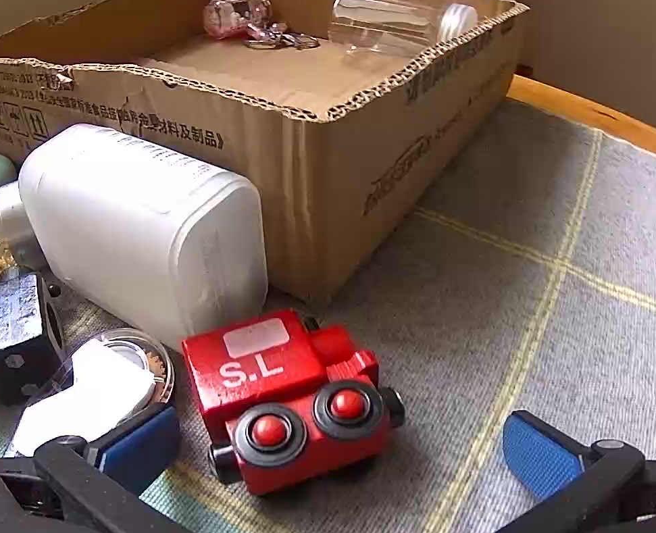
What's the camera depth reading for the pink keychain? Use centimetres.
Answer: The pink keychain sits about 35.9 cm away.
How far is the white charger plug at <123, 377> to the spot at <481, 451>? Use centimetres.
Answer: This photo doesn't show any white charger plug.
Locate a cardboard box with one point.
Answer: <320, 169>
